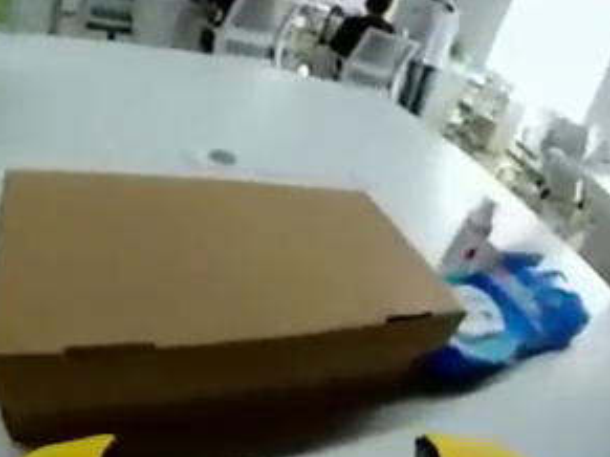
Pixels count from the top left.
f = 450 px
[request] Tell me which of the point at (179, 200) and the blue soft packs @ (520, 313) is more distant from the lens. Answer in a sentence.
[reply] The blue soft packs @ (520, 313) is the farther one.
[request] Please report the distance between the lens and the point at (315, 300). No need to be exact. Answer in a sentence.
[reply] Its depth is about 25 cm.
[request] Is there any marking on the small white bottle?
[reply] Yes, there is a small reddish mark on its side.
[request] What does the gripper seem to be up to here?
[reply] Approaching items on a table
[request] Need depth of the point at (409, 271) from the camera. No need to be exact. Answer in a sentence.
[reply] It's about 31 cm away.
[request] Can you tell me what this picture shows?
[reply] A closed brown cardboard box sits on a white table beside a blue soft pack and a small white bottle, with people and chairs in a bright office behind and yellow gripper tips at the bottom edge.
